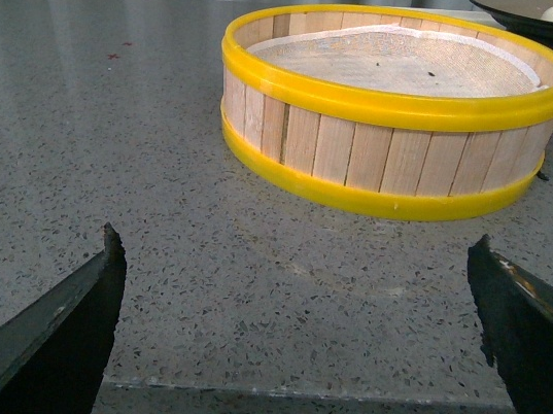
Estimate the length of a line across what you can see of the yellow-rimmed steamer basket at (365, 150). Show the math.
True span ≈ 18.3 cm
Edges: (224, 85), (547, 139)
Span in pixels = √((547 − 224)² + (139 − 85)²) = 327 px
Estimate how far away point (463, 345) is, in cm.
15.4
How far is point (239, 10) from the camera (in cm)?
68.0
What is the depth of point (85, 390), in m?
0.081
